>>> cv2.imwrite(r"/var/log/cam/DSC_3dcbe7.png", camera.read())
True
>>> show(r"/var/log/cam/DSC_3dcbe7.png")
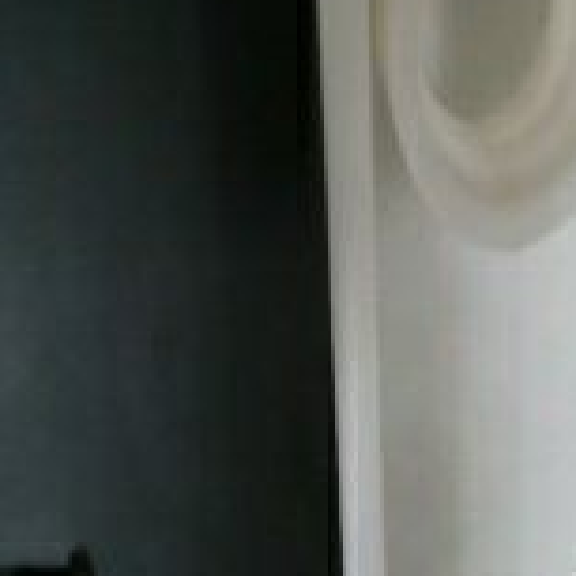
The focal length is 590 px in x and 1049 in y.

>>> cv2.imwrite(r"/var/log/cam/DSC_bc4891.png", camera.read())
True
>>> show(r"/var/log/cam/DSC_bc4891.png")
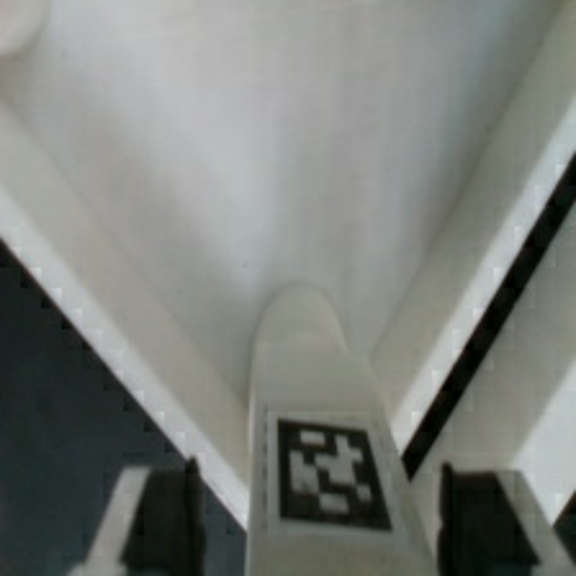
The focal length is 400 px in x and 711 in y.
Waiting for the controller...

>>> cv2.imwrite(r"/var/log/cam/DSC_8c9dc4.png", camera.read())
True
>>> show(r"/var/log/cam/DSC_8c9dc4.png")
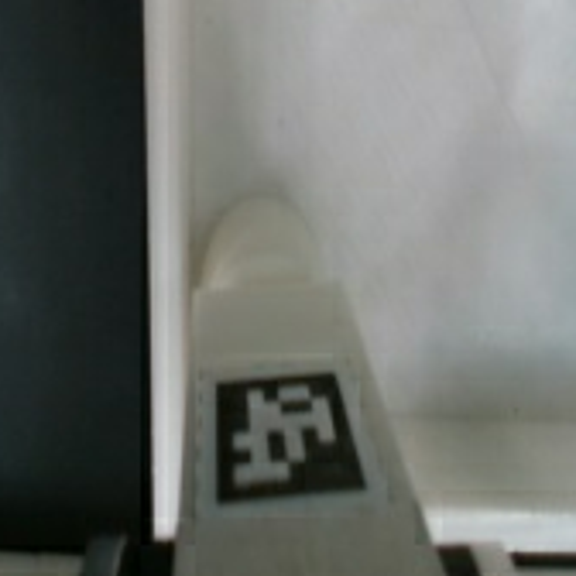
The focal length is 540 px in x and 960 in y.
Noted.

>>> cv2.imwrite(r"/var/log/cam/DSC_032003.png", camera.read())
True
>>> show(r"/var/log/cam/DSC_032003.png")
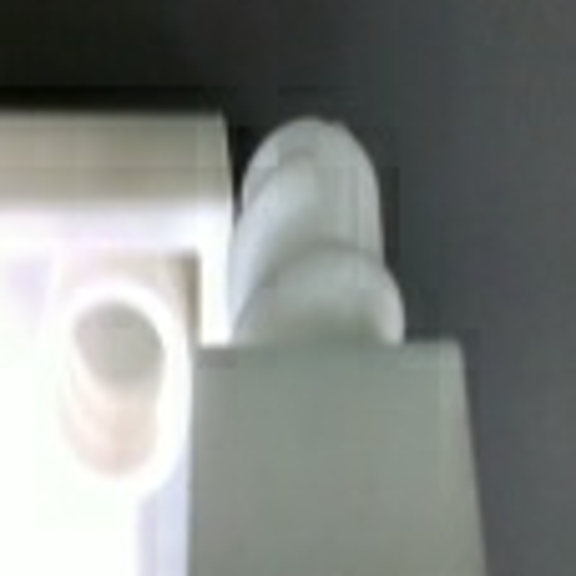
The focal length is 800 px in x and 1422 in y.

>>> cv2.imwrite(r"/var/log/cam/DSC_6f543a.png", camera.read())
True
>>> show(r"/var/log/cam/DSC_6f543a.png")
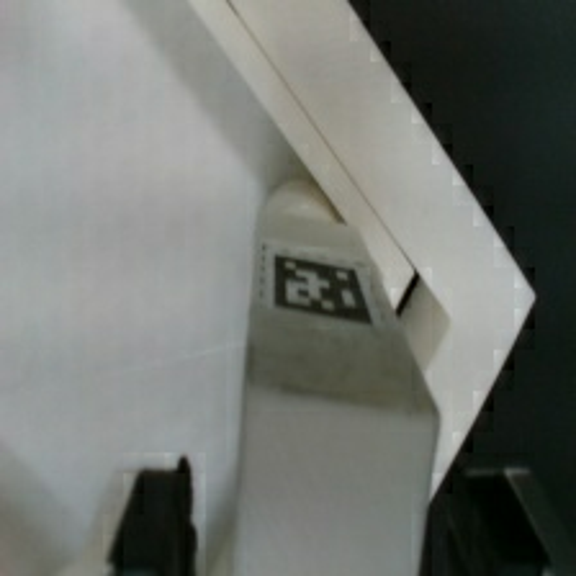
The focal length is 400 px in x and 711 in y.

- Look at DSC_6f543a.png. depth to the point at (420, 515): 63 mm
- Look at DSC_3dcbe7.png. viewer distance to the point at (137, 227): 120 mm
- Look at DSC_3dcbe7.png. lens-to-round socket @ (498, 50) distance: 105 mm
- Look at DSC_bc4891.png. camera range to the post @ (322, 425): 88 mm
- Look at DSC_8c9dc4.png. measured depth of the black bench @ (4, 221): 135 mm
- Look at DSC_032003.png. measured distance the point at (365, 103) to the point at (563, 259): 62 mm
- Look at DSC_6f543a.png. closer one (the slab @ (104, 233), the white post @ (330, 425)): the white post
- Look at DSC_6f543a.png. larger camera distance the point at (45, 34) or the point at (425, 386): the point at (45, 34)
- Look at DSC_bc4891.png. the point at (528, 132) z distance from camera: 119 mm
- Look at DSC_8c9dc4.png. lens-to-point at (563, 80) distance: 140 mm
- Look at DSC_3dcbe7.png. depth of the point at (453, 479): 124 mm
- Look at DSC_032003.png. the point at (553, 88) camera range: 204 mm
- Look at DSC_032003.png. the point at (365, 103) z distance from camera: 197 mm
